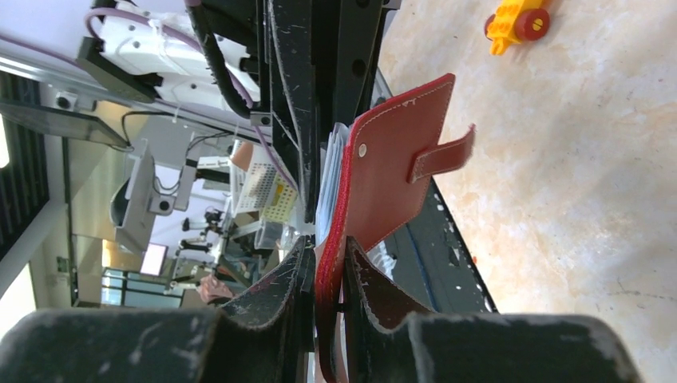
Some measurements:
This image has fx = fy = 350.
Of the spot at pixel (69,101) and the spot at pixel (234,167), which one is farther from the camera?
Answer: spot at pixel (234,167)
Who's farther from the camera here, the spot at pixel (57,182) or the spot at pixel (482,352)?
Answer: spot at pixel (57,182)
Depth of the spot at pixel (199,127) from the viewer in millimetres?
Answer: 824
